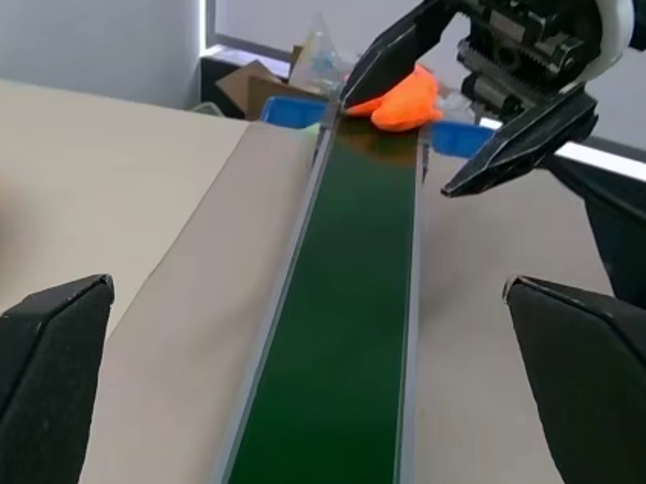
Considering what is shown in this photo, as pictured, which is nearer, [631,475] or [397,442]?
[631,475]

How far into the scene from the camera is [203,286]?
1.543 ft

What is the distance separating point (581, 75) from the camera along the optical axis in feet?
0.906

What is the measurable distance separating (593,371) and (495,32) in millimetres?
230

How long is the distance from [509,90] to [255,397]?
18.8 cm

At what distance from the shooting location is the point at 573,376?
8.7 cm

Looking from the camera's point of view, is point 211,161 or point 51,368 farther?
point 211,161

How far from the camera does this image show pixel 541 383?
9.8 centimetres

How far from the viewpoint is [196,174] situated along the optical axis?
60.5cm

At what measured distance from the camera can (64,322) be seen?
0.248ft

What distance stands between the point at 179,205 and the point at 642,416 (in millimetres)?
518

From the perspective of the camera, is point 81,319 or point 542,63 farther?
point 542,63

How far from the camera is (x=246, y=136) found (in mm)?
679

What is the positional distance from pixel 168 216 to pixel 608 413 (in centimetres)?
49.8

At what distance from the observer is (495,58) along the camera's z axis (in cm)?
29.1

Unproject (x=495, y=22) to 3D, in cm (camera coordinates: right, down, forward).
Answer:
(7.4, -9.6, 27.4)

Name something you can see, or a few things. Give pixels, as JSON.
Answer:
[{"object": "toy", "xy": [399, 100]}]

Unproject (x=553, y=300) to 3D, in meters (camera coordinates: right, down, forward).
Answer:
(0.033, 0.009, 0.091)
